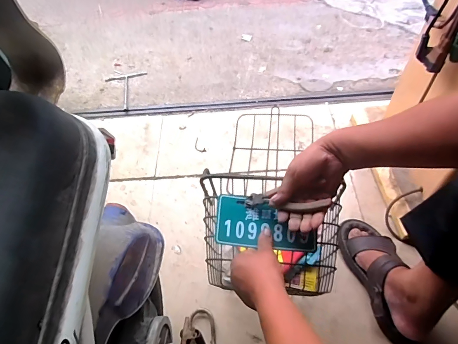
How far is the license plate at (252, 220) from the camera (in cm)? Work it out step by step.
Opposite edges: (216, 224), (316, 233)
Real size ≈ 18.5 cm
Size in the image = √((316 − 216)² + (233 − 224)²) = 100 px
Focal length ≈ 310 px
Depth = focal length × real size / size in the image = 310 × 18.5 / 100 = 57.4 cm
